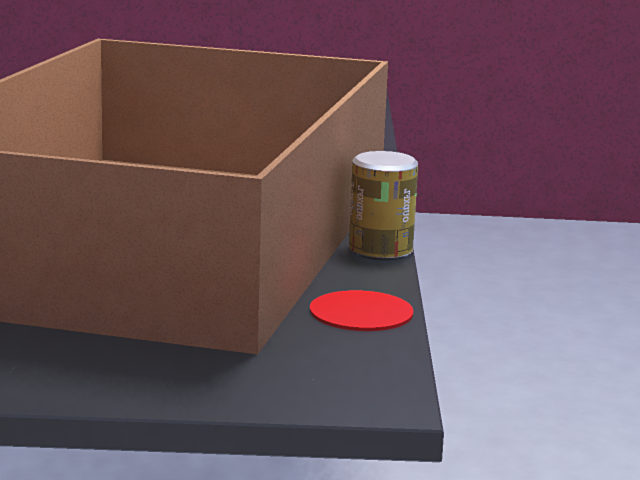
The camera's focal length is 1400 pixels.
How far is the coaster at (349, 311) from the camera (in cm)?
142.7
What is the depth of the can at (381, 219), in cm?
159.4
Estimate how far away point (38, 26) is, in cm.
429.3
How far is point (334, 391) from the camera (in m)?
1.24
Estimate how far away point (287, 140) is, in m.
1.87
